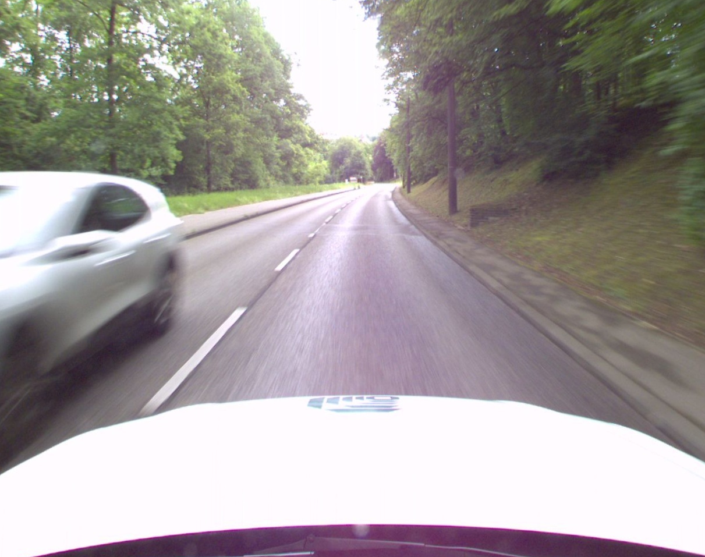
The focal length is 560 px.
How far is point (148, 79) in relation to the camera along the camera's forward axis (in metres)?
31.7

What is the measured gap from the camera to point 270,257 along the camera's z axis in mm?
11766

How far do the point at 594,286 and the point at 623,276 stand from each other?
0.37m

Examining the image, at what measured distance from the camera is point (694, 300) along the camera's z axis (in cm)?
584

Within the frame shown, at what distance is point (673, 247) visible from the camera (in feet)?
24.4

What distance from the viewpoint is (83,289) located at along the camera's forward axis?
4052 mm

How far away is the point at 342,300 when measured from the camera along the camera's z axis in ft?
24.5

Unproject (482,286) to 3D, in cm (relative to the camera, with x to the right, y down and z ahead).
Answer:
(189, 8, 846)

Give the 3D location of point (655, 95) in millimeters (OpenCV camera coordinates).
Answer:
(3709, -2214, 6712)

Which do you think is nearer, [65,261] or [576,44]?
[65,261]

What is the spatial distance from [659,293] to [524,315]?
4.80 ft

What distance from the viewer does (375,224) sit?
20.3 m

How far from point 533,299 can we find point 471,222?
367 inches

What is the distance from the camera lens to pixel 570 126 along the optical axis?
1553cm

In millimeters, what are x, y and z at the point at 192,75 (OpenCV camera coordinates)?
(-12797, -15872, 42634)

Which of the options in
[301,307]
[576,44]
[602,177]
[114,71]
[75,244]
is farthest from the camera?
[114,71]

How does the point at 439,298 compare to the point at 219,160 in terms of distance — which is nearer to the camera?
the point at 439,298

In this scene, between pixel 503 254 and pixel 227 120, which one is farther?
pixel 227 120

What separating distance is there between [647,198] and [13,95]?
30.3 meters

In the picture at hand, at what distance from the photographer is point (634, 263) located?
7.62m

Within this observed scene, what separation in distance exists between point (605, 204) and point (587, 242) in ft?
7.39

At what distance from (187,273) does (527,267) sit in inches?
209

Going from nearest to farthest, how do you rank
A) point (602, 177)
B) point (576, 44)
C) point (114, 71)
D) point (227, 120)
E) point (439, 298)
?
point (439, 298)
point (576, 44)
point (602, 177)
point (114, 71)
point (227, 120)
